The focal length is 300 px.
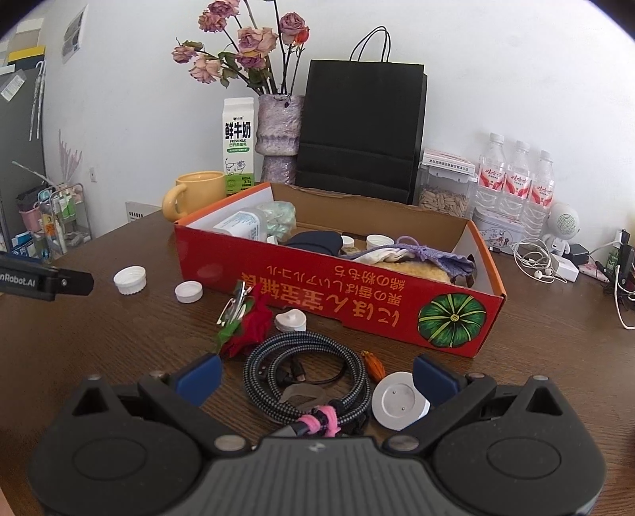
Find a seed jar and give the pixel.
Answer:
[444,190]

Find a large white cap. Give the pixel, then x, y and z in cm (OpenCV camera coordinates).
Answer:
(129, 280), at (-21.7, -0.8, 29.0)

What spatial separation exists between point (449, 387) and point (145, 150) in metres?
1.297

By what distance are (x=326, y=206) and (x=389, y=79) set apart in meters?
0.304

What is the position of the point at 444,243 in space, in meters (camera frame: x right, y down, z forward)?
(0.193, -0.066, 0.423)

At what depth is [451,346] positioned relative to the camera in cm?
24.7

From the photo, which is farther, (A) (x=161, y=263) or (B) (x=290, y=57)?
(B) (x=290, y=57)

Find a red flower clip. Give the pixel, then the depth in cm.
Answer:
[248, 322], 21.7 cm

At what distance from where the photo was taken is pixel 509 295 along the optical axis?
0.355 meters

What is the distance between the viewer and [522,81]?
1.343ft

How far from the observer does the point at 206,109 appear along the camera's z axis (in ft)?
2.531

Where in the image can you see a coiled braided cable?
[305,373]

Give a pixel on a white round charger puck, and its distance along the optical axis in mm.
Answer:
(399, 401), 184 mm

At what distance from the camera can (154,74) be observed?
2.551 ft

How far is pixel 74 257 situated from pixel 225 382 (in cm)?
38.3

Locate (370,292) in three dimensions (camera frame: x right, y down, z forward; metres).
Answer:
(0.043, 0.005, 0.246)

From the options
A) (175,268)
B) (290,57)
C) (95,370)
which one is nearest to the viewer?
(95,370)

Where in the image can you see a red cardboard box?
[357, 301]

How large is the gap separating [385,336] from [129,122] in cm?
134.0

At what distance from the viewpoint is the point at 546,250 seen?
524 millimetres

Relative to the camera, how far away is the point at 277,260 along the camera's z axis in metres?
0.260

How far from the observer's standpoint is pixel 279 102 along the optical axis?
1.827 feet

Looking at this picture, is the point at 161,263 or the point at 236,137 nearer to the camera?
the point at 161,263
